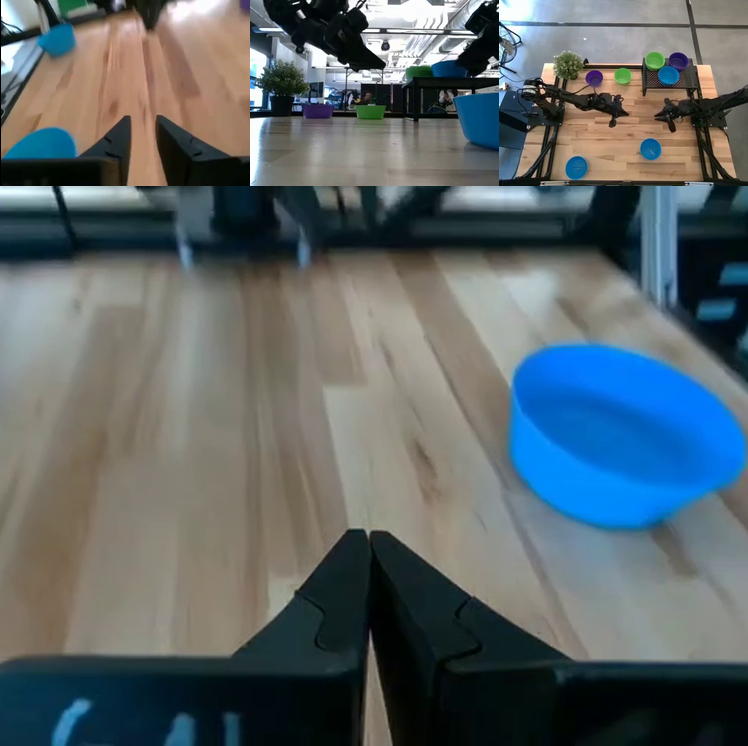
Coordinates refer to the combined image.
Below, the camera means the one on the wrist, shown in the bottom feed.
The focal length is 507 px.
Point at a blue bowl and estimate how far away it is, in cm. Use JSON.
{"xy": [622, 433], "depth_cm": 31.3}
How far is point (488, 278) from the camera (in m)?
0.464
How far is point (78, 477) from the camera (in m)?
0.272
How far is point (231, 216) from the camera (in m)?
0.446
